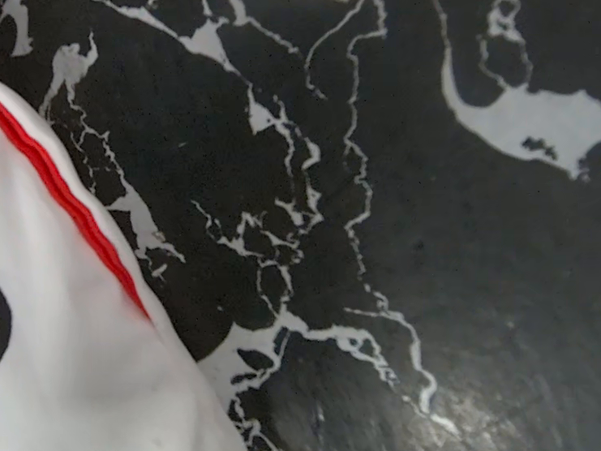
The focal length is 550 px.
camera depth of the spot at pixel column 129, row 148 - 4.9 in.
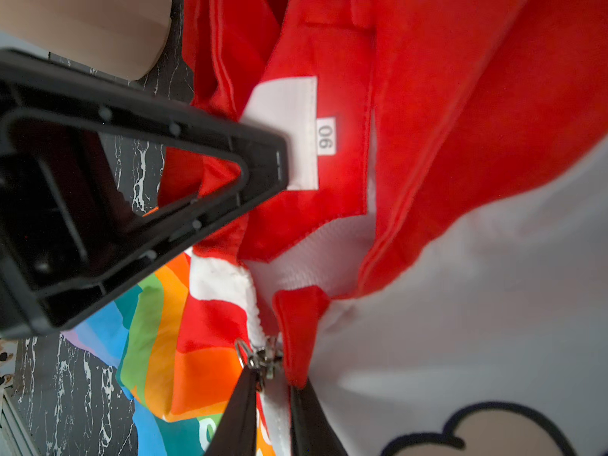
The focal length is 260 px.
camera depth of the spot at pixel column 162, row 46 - 10.0 in.
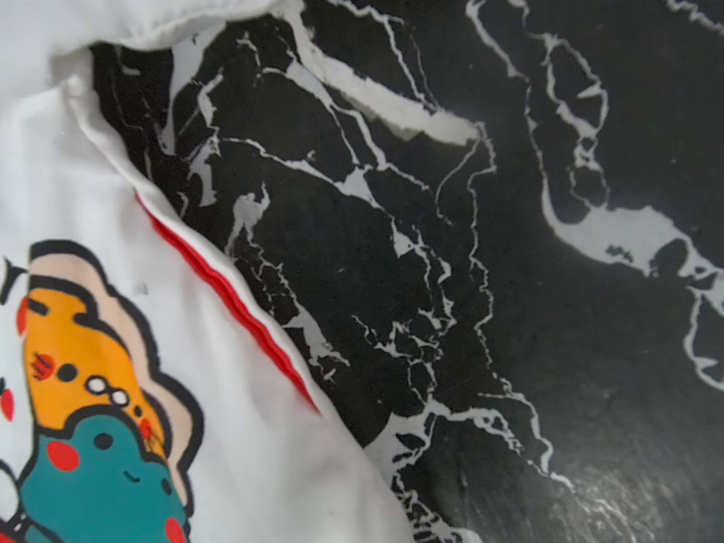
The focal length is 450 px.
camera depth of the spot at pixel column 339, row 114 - 5.2 in.
